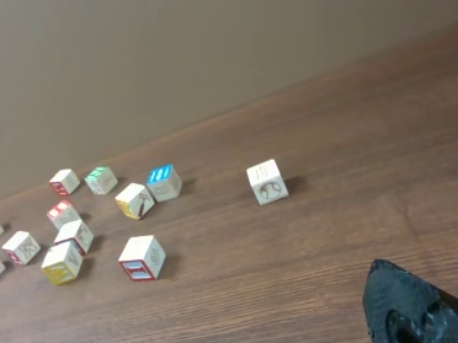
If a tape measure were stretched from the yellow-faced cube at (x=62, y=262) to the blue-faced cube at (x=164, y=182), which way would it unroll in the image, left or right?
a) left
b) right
b
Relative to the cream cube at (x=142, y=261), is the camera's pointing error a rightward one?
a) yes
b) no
a
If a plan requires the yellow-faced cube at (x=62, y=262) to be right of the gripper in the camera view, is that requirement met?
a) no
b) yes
a
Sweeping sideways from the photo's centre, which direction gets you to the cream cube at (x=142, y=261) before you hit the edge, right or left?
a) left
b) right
a
